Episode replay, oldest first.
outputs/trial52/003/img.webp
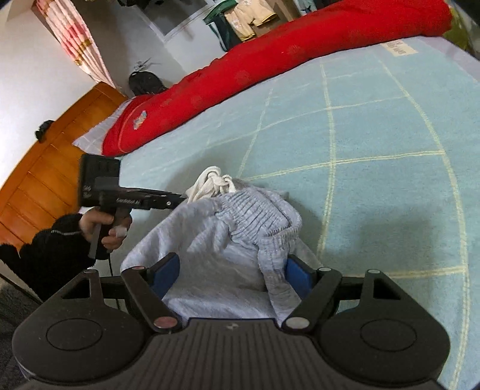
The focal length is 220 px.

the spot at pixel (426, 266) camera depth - 140 mm
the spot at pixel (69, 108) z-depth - 1179 mm
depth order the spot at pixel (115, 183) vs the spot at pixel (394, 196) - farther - The spot at pixel (115, 183)
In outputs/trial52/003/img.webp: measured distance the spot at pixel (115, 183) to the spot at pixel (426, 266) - 434 mm
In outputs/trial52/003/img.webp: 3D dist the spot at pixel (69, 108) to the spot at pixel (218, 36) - 1382 mm
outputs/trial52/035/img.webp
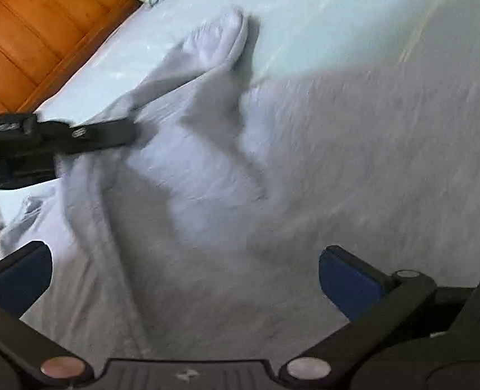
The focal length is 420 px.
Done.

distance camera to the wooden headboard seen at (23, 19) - 1262 mm
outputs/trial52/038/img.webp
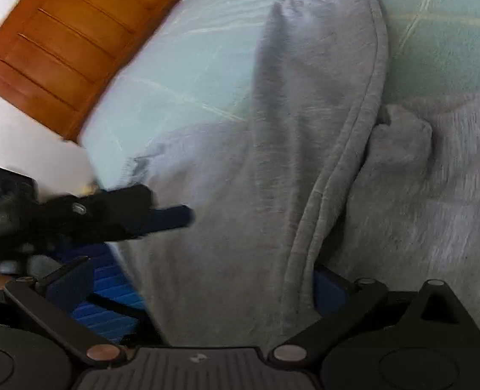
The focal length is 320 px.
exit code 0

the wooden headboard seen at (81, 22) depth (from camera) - 1043 mm
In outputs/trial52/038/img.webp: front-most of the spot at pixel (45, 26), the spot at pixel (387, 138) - The spot at pixel (387, 138)
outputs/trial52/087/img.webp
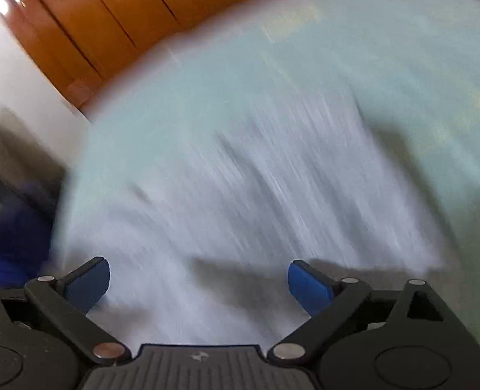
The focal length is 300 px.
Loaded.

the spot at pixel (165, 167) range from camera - 392 mm
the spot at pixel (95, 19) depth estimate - 651 mm
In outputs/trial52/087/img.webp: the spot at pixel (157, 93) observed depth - 582 mm
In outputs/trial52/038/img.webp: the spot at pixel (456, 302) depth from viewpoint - 76 mm
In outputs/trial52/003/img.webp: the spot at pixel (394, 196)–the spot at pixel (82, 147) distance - 1634 mm
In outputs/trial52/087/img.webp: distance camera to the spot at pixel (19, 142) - 910 mm
